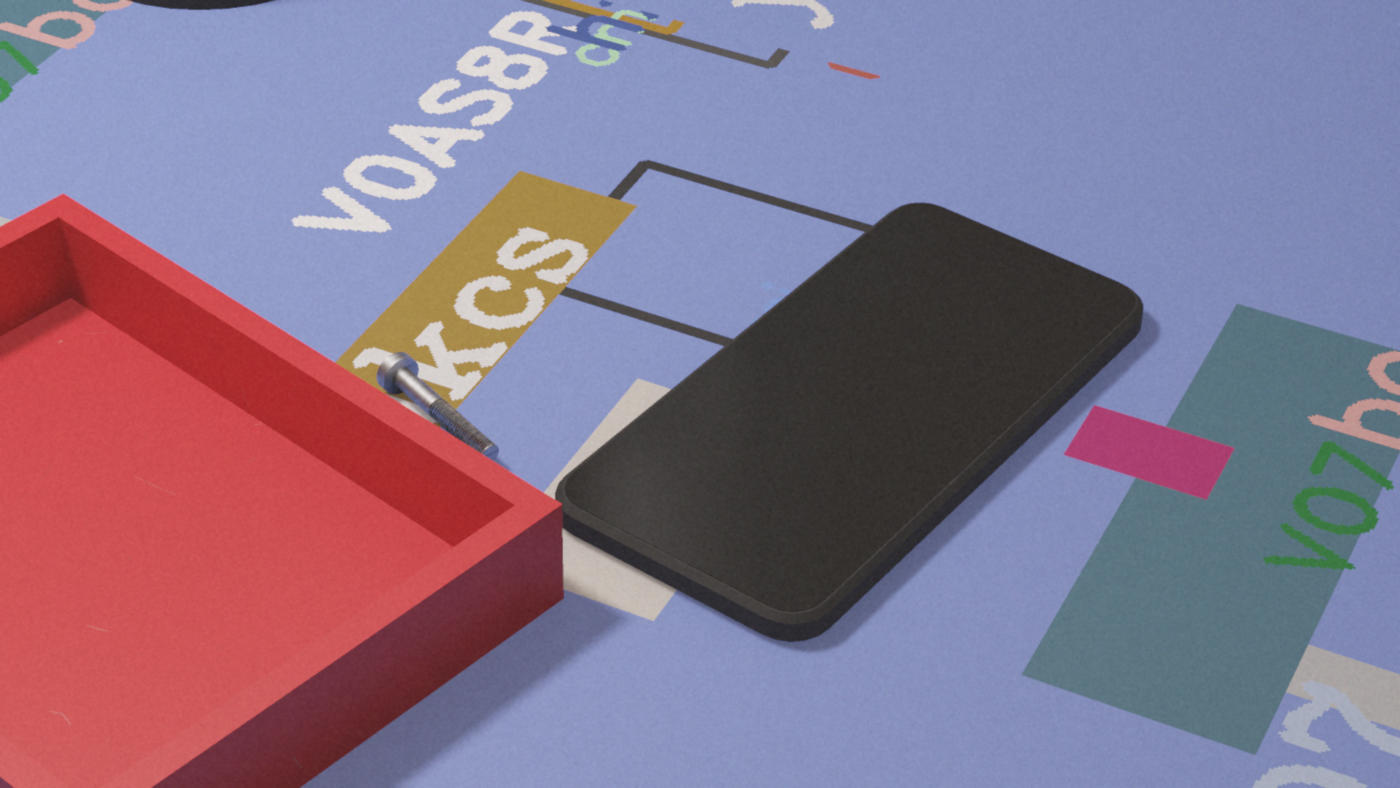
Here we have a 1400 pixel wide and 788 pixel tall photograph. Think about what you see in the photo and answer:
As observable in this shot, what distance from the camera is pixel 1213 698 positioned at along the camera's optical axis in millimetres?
589

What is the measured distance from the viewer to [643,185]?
72.7 centimetres

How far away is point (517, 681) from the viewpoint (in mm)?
589

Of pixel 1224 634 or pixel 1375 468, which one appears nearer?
pixel 1224 634

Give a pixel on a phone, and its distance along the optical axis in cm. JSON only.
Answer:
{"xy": [849, 419], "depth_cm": 64.3}

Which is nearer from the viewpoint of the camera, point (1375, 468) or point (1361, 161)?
point (1375, 468)

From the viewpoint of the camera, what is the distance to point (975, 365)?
0.659m

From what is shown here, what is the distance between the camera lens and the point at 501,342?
0.676 meters

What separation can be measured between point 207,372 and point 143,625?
3.07 inches

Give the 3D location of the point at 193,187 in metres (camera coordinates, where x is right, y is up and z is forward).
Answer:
(-0.126, 0.051, 0.723)

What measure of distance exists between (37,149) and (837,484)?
24.0 centimetres

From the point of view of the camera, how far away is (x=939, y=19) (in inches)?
31.13

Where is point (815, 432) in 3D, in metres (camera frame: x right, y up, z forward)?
(0.025, -0.008, 0.639)

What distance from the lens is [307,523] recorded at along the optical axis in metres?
0.621

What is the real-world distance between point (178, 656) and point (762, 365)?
0.494ft

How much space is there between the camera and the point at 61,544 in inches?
24.20

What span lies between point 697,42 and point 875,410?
0.560 feet

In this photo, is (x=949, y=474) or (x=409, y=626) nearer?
(x=409, y=626)
